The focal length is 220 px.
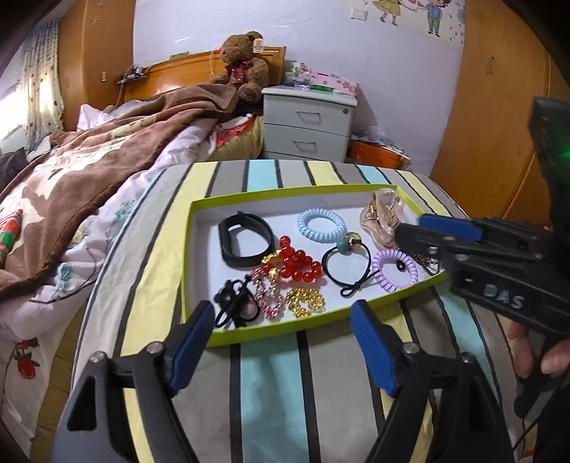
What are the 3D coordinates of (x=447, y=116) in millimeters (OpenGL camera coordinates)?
(1025, 793, -887)

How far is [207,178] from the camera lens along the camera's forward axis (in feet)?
1.056

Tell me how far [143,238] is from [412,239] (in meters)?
0.267

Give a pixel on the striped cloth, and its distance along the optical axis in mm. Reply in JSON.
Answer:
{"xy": [270, 384], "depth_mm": 134}

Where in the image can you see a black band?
(246, 236)

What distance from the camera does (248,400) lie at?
123 mm

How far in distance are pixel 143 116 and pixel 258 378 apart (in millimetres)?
1199

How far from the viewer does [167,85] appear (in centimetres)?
116.0

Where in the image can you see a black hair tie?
(345, 267)

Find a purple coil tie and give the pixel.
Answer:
[393,270]

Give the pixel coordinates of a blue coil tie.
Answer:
(320, 225)

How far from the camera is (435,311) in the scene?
177mm

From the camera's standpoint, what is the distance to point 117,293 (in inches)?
6.56

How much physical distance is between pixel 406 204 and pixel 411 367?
26.3cm

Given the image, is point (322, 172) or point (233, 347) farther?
point (322, 172)

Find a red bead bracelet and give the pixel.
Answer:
[299,265]

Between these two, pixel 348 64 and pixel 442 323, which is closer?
pixel 442 323

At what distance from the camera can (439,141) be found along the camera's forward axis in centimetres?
101.6

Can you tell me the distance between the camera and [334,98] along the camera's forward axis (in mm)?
728

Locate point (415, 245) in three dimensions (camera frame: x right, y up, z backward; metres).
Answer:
(0.088, -0.001, -0.126)

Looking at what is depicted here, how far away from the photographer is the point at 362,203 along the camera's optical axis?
284 millimetres
